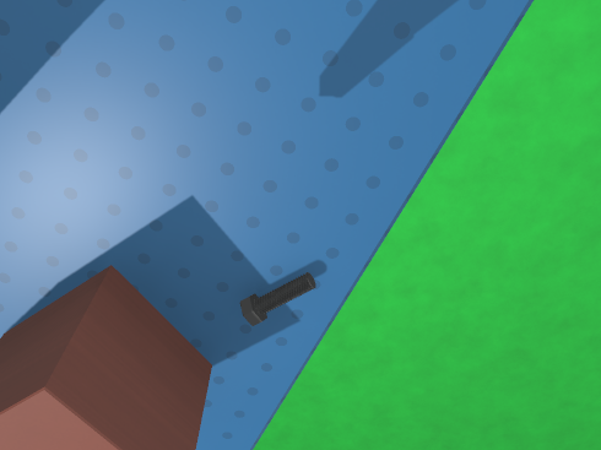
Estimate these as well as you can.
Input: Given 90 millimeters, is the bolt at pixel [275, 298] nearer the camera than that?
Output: No
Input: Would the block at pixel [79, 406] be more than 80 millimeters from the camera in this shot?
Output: Yes
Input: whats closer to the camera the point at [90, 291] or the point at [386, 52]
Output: The point at [386, 52]
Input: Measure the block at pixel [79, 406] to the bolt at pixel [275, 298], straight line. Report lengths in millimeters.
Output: 67 millimeters
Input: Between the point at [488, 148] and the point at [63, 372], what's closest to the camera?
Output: The point at [63, 372]
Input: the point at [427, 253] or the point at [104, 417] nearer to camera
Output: The point at [104, 417]
